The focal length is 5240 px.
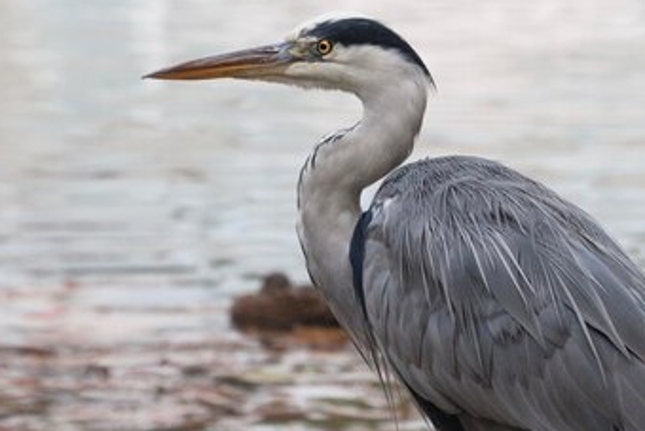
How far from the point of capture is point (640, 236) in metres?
27.0

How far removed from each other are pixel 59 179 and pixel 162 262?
4703 millimetres

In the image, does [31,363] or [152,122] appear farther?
[152,122]

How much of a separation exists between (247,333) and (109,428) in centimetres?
309

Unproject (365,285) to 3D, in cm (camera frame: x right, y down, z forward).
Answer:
(11, 19, 1406)

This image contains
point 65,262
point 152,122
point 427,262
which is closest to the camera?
point 427,262

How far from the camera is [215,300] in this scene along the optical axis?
23513 millimetres

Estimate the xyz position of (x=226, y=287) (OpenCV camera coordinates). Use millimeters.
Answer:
(-441, 332, 24091)

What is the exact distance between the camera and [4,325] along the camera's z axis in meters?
22.3

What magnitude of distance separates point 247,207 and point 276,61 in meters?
13.5

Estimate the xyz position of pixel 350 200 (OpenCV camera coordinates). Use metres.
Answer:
(0.08, -0.04, 14.47)

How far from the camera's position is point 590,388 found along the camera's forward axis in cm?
1308

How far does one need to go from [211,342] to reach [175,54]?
1889 centimetres

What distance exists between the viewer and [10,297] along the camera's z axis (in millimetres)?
23372

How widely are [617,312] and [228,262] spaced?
12126mm

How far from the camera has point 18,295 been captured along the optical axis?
23.5 meters

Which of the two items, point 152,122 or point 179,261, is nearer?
point 179,261

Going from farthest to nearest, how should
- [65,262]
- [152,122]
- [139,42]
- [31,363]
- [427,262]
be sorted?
[139,42] > [152,122] > [65,262] > [31,363] > [427,262]

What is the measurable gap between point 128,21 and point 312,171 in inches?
1216

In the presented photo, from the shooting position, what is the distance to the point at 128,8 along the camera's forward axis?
46.9 meters

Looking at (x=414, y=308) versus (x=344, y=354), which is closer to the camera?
(x=414, y=308)

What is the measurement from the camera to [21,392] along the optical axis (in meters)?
20.1

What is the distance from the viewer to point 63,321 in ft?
73.7
